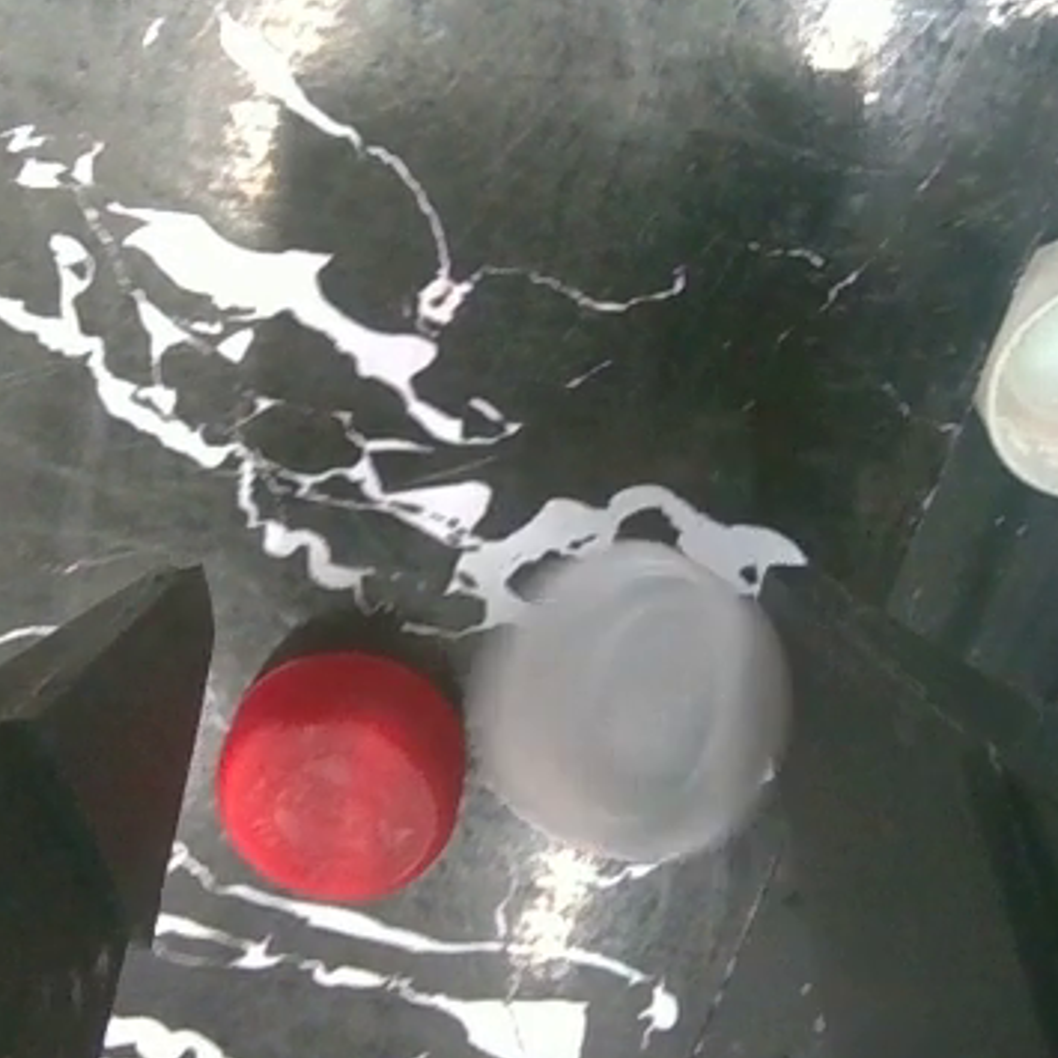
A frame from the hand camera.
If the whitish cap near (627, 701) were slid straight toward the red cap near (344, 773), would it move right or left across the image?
Left
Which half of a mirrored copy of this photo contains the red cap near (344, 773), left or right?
Right
